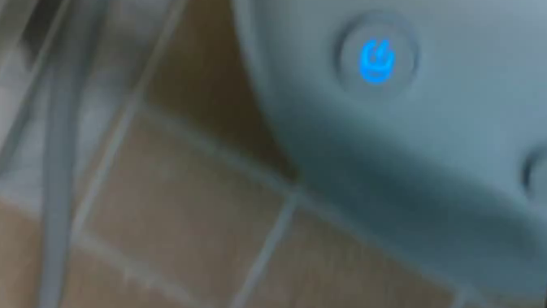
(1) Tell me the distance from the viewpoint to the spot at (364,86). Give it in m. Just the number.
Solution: 0.146
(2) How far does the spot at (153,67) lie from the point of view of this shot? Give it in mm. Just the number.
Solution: 189
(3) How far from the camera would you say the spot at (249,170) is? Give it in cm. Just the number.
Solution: 18.9
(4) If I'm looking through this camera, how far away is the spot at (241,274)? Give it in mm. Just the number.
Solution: 194
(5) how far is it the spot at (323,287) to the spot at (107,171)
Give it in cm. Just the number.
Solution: 6.4
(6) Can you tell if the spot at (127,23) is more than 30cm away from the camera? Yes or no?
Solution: no
